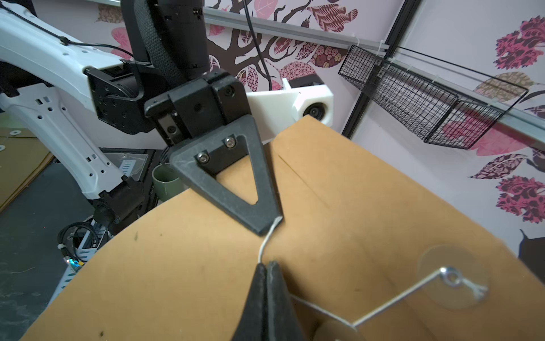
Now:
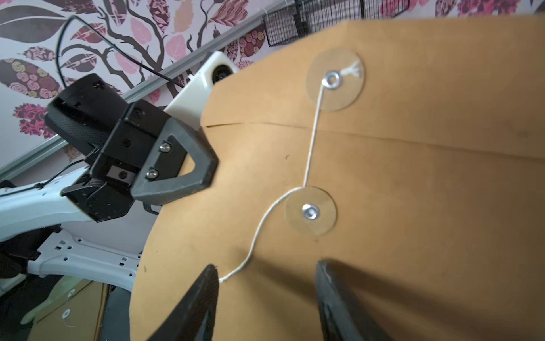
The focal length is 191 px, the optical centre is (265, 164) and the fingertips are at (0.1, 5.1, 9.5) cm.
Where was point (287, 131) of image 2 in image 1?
[372, 267]
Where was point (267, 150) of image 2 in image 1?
[343, 267]
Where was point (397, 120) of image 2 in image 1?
out of view
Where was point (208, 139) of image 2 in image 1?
[275, 173]
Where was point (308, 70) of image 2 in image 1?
[435, 247]
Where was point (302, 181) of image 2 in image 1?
[354, 320]
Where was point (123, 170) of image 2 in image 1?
[174, 124]
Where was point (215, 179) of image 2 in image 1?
[271, 236]
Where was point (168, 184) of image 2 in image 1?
[217, 190]
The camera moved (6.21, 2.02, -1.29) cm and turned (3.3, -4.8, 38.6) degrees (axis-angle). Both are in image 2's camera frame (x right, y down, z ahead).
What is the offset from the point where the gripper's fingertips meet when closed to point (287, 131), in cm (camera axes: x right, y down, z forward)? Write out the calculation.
Match in image 1: (372, 267)
Lens distortion: small
Corrected for the turn = (372, 267) rotated by (-3.3, 4.8, -38.6) degrees = (445, 184)
Disparity in x = 445 - 287 = 158 px
Pixels from centre = 445 - 265 = 180 px
Depth = (focal length × move right - pixels from centre × move ahead) / disparity = (191 × 6.21 - 180 × (-1.29)) / 158 = (1186.11 - (-232.2)) / 158 = 1418.31 / 158 = 9.0 cm
Right of the camera = (x - centre x) × depth / focal length = (287 - 265) × 9.0 / 191 = 1.0 cm
Down from the camera = (y - centre y) × depth / focal length = (131 - 164) × 9.0 / 191 = -1.6 cm
Offset = (right, down, depth) - fingertips = (1.0, -1.6, 9.0) - (0.1, 5.1, 9.5) = (0.9, -6.7, -0.5) cm
Between the fingers? no
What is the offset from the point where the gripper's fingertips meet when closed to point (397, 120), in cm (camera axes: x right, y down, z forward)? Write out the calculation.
Match in image 1: out of view, so can't triangulate
Depth ≈ 7.6 cm
Right of the camera ≈ 5.3 cm
Down from the camera ≈ -1.6 cm
Offset = (right, down, depth) - fingertips = (5.3, -1.6, 7.6) - (0.1, 5.1, 9.5) = (5.2, -6.7, -1.9) cm
Between the fingers? no
